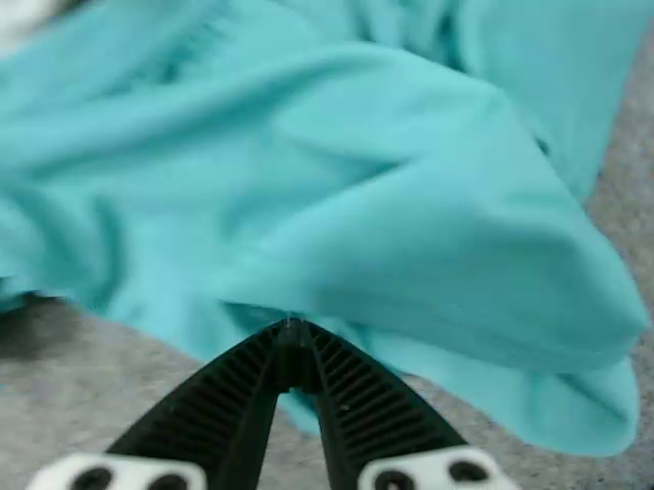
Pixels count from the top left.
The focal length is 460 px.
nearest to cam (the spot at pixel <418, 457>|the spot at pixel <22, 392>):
spot at pixel <418, 457>
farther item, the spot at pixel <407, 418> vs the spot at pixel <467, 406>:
spot at pixel <467, 406>
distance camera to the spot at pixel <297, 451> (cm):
20.4
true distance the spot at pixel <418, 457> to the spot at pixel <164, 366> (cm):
13.7
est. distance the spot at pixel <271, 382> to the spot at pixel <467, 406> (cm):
11.9
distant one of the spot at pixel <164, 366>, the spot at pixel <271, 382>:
spot at pixel <164, 366>
